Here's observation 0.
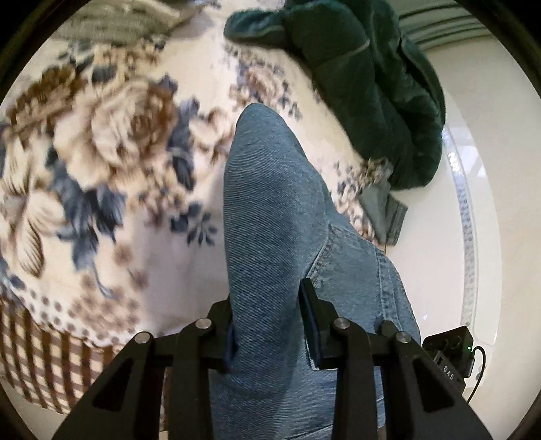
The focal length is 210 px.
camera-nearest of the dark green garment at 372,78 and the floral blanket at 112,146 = the floral blanket
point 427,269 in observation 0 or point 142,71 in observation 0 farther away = point 427,269 in observation 0
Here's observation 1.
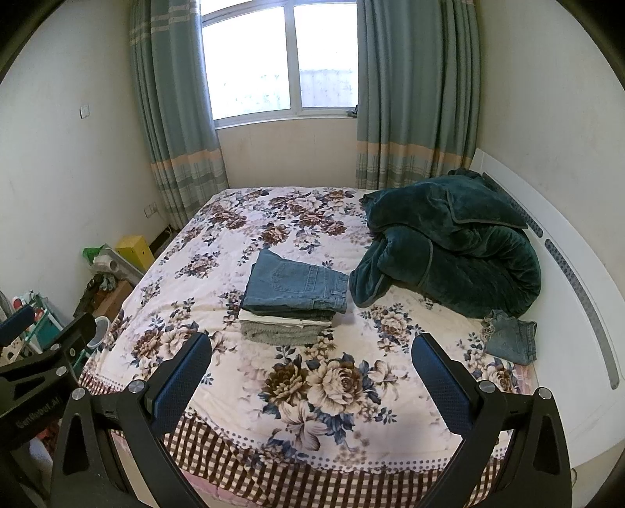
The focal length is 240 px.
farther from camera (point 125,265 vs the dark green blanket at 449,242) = point 125,265
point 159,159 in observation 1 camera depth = 202.5cm
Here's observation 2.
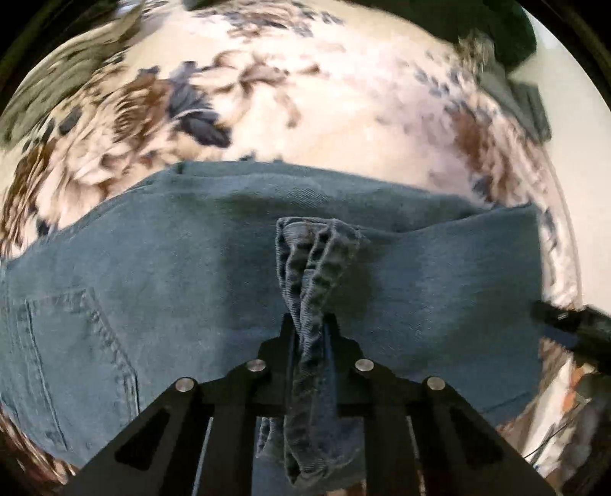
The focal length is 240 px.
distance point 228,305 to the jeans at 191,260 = 3.6cm
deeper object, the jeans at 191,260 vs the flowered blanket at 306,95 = the flowered blanket
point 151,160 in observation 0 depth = 22.1cm
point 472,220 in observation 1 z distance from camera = 83.0cm
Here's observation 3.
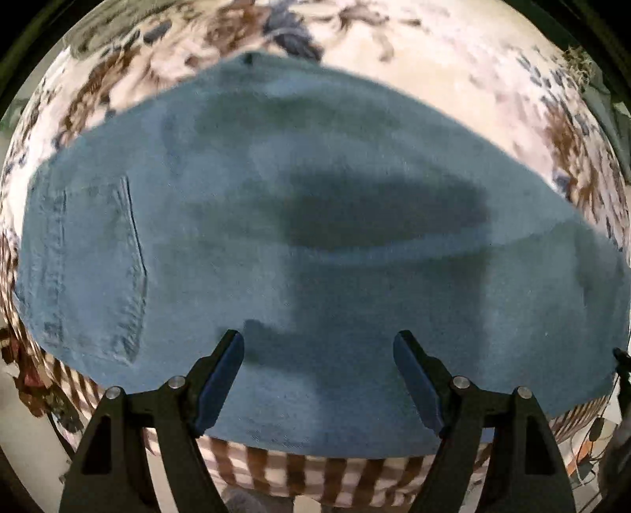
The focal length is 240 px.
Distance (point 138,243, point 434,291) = 23.5cm
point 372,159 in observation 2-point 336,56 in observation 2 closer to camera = point 372,159 in observation 2
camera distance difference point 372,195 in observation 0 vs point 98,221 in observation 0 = 42.3cm
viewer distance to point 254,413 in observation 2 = 6.1cm
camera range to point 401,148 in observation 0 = 56.0cm
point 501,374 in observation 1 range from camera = 67.0cm
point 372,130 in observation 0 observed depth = 52.7cm
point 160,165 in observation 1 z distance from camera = 207.4cm
